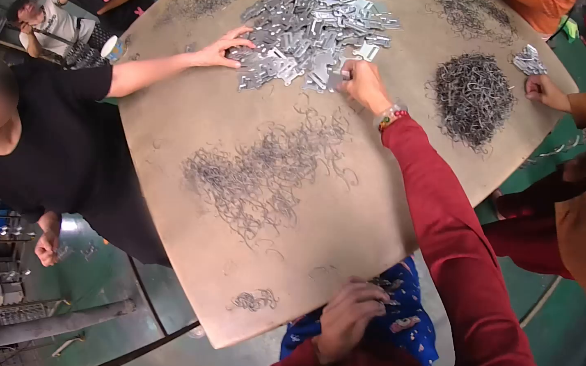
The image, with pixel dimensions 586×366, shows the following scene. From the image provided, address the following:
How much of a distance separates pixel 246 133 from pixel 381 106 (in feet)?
0.914

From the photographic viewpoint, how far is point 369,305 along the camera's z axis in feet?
0.865

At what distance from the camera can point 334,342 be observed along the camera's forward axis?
0.271 metres

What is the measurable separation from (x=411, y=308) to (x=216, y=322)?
453mm

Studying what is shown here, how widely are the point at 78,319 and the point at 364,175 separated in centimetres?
185.7

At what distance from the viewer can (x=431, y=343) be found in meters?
0.412

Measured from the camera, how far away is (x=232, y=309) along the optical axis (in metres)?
0.457

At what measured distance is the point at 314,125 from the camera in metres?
0.475

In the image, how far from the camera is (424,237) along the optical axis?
296mm

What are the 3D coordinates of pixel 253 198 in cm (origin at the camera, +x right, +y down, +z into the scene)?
(-7.6, 2.9, 48.3)

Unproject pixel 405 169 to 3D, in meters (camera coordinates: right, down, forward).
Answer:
(0.158, -0.022, 0.329)

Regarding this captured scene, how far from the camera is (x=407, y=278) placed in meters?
0.631

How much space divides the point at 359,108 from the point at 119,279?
187.6 cm

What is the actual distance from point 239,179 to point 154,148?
0.277 m

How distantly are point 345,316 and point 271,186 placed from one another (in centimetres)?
27.9

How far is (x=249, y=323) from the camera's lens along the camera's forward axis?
43.8 cm

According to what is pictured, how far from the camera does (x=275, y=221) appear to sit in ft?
1.525

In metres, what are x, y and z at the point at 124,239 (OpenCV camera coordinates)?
(-0.570, 0.181, 0.701)
